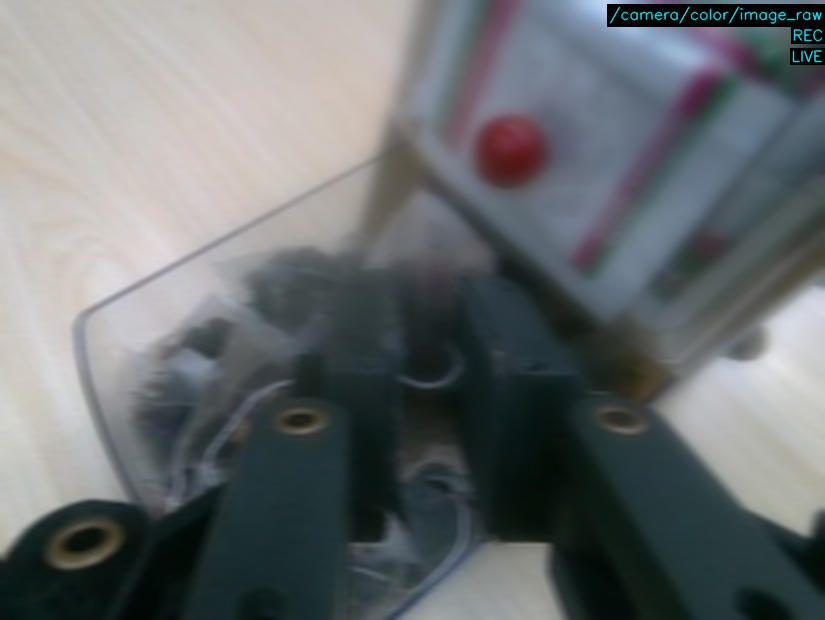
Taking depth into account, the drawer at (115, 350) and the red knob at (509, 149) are 133 mm apart.
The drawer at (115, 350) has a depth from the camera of 195 mm.
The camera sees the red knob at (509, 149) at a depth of 144 mm.
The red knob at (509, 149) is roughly 17 mm across.
